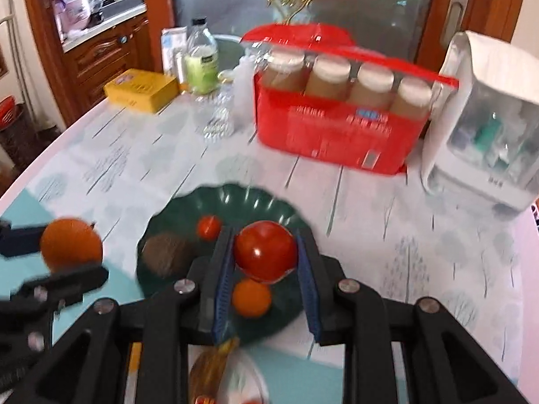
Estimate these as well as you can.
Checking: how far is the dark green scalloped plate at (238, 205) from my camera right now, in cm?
The depth is 39.9 cm.
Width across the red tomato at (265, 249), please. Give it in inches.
About 1.1 in.
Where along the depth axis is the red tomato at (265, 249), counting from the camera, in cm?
About 10.5 cm.
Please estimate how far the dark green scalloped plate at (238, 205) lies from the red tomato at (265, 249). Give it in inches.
I'd say 11.7 in.
